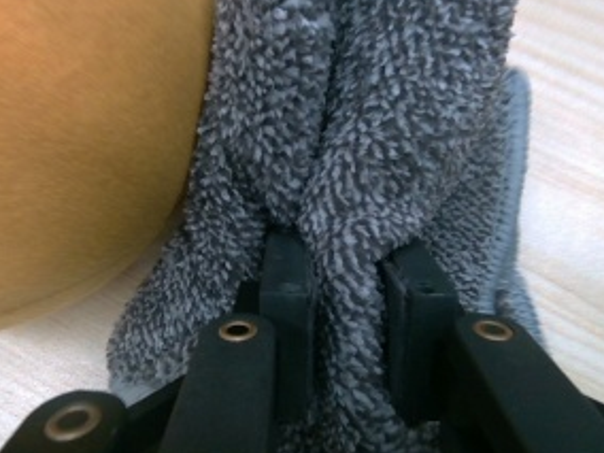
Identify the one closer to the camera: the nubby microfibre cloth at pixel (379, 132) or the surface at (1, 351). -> Going with the nubby microfibre cloth at pixel (379, 132).
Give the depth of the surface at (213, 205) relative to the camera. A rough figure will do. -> Depth: 9 cm.
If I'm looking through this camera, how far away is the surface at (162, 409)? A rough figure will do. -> About 7 cm from the camera.
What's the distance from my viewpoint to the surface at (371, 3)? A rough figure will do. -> It's about 8 cm away.
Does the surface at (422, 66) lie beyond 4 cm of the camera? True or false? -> true
